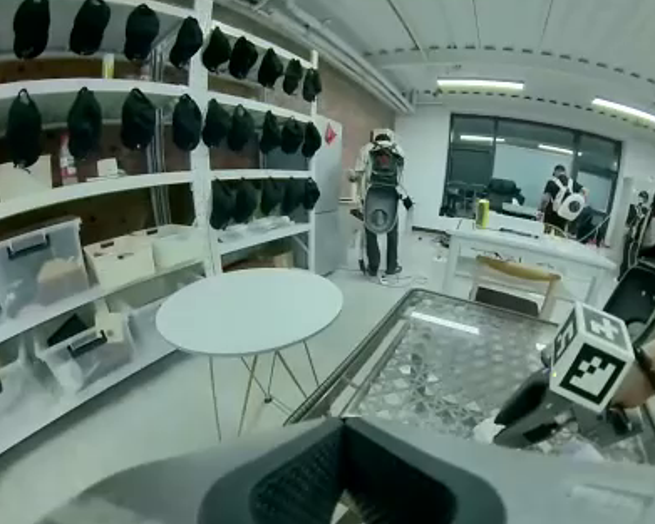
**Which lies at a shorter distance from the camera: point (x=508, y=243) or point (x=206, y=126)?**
point (x=508, y=243)

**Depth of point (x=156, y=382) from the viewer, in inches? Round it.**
45in

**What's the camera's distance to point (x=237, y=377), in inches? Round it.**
49in

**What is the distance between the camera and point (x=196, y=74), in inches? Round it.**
42in

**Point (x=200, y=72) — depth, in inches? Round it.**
42in

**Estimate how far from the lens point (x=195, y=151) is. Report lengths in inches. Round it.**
46in

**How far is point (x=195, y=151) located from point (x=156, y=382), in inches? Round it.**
49in

